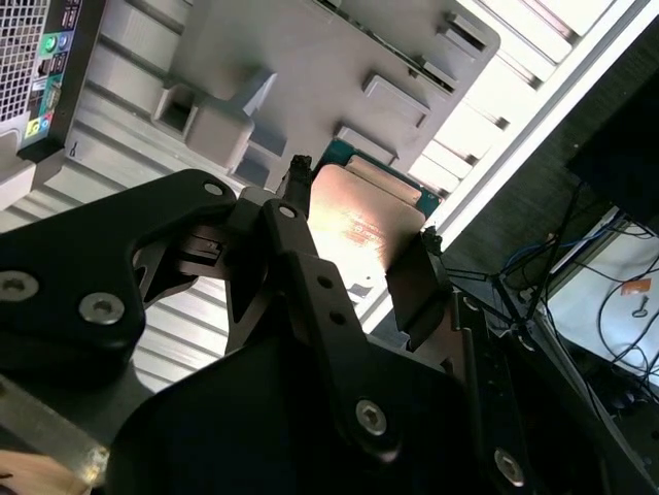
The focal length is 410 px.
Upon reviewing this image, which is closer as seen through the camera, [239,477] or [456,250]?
[239,477]

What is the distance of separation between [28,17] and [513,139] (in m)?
0.37

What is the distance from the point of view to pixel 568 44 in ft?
1.06

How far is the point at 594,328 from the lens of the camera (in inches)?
55.74

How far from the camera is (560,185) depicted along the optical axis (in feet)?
4.23

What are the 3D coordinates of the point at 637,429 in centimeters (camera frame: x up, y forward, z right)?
(-77.9, 171.2, 131.4)

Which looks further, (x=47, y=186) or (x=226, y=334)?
(x=226, y=334)

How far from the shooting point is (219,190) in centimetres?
10.7

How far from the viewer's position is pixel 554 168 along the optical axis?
126.0 cm

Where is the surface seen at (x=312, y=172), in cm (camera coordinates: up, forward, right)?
(2.5, 13.8, -0.5)

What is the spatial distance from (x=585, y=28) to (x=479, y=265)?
4.016 ft

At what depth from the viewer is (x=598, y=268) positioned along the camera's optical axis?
1.28 m

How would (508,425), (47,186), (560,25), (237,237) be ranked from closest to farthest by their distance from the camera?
(508,425) → (237,237) → (560,25) → (47,186)

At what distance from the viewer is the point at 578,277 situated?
1.30 meters

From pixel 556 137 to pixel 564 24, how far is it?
1.03 m

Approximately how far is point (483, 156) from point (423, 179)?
2.24 inches

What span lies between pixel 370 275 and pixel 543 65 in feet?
0.93

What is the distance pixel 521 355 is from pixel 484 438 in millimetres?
42

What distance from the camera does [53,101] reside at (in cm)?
32.2

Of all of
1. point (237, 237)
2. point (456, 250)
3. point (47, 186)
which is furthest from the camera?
point (456, 250)

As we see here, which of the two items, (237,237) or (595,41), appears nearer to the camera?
(237,237)

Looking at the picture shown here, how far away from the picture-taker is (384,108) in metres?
0.34

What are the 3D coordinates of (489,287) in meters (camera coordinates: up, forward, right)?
(-0.140, 1.378, 0.547)
